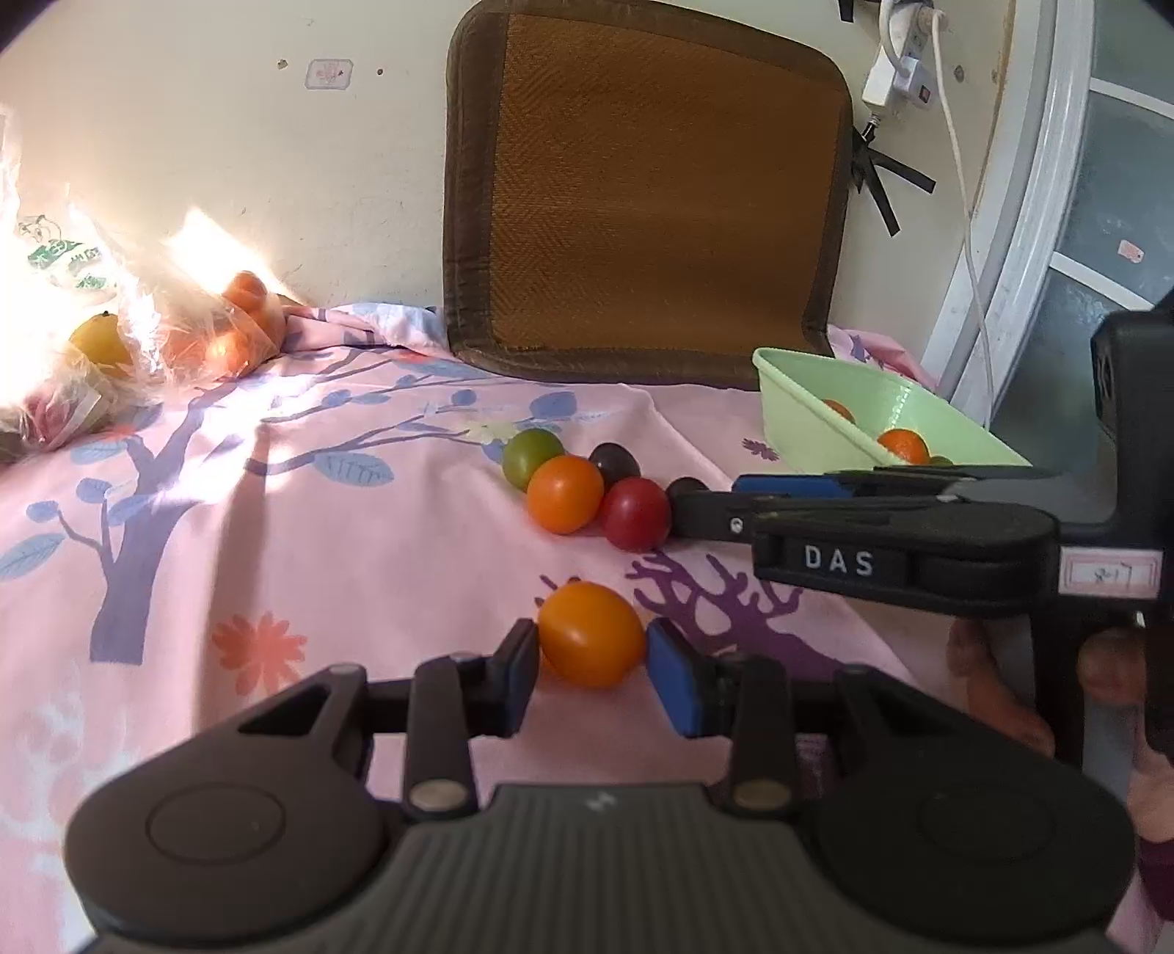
(1) Cutting a taut straight cable from the camera to each object, which object, the green fruit at x=533, y=455 or the orange tomato at x=591, y=646, gets the longer cable?
Solution: the green fruit
(2) Which of the green fruit at x=533, y=455 or the orange tomato at x=591, y=646 sits with a smaller gap to the image's upper border?
Solution: the green fruit
(3) Does the green fruit at x=533, y=455 fall short of being as close to the camera as the orange tomato at x=591, y=646?
Solution: yes
